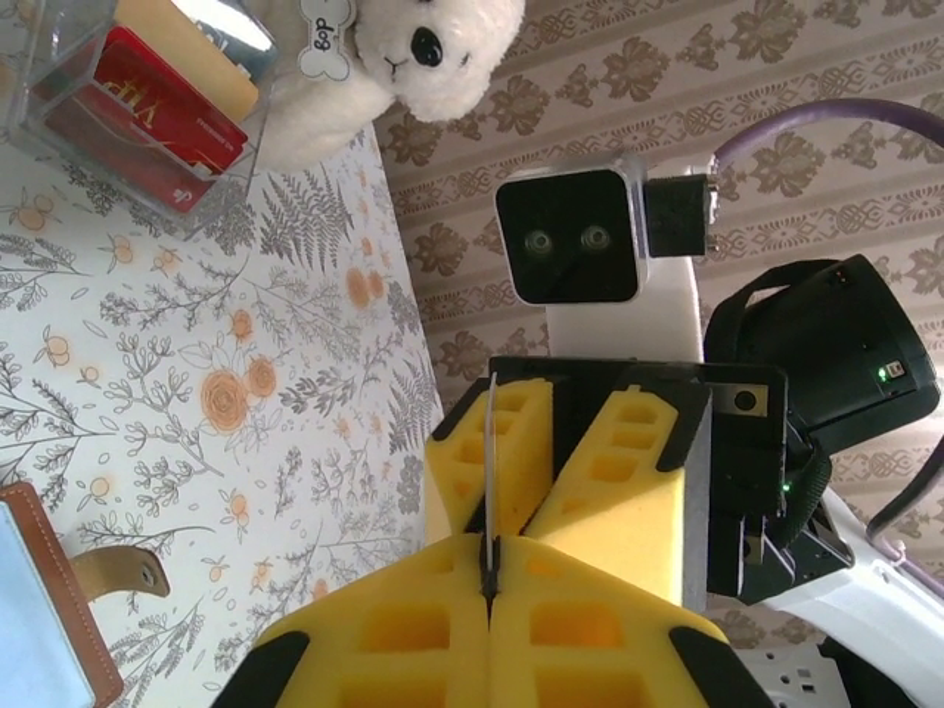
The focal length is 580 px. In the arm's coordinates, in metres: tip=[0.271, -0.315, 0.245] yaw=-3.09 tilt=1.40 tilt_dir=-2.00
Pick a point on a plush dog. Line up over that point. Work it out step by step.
Plush dog: at (400, 52)
Spot straight below the gripper: left of the image
Error right in the image ≈ 0.062 m
Error up in the image ≈ 0.327 m
Image right, in the arm's axes = (cos(yaw), sin(yaw)) = (cos(-3.09), sin(-3.09)) = (-0.999, -0.052)
Image up, in the arm's axes = (-sin(yaw), cos(yaw)) = (0.052, -0.999)
Move = error right × image right + error up × image up = 0.062 × (-0.999, -0.052) + 0.327 × (0.052, -0.999) = (-0.045, -0.330) m
New position = tip + move = (0.271, -0.315) + (-0.045, -0.330) = (0.226, -0.645) m
Length of the move = √((-0.045)² + (-0.330)²) = 0.333 m
Lined up already (within 0.02 m)? 0.333 ≥ 0.02, so no
